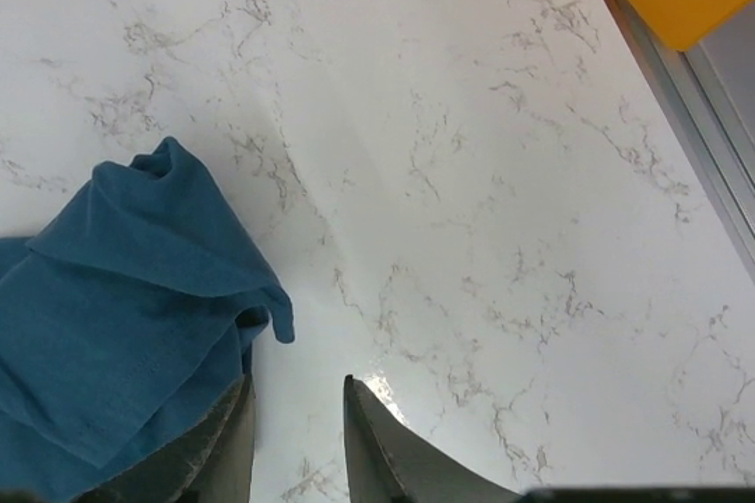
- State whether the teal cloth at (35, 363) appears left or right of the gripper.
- Left, that's it.
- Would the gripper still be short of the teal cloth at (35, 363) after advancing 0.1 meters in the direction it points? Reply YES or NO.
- NO
